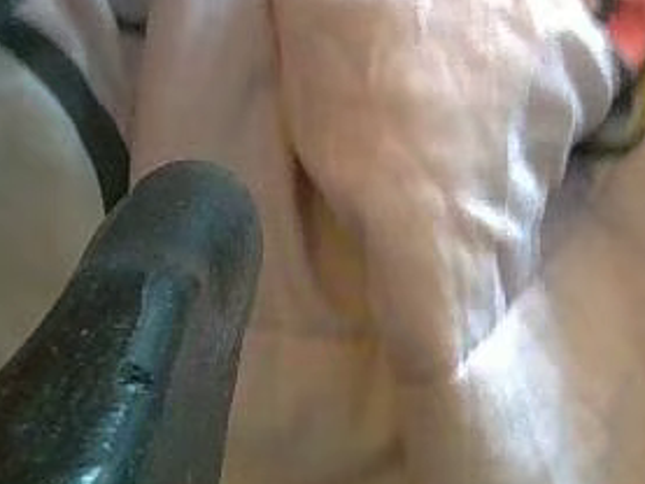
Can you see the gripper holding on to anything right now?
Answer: I can't see a clear grip on anything, though its black finger is right by or in front of the pale, cloth-like material.
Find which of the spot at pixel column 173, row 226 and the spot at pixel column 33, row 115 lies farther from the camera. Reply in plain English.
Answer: Comparing the spot at pixel column 33, row 115 and the spot at pixel column 173, row 226, the more distant object is the spot at pixel column 33, row 115.
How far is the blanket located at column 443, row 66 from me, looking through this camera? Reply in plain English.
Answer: The estimated depth of the blanket located at column 443, row 66 from the camera is 199 millimeters.
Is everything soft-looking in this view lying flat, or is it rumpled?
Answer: The pale, cloth-like material is rumpled, with visible folds and creases.
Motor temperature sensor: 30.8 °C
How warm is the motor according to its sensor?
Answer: 30.8 °C
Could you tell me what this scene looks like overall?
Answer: It's a blurry close-up dominated by pale, pinkish-beige material that looks like cloth, with bright white highlights on the right. A rounded, shiny black gripper finger reaches in from the lower left. There is a dark curved band at the upper left and a bit of red in the top right corner.
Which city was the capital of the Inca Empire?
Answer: Cusco
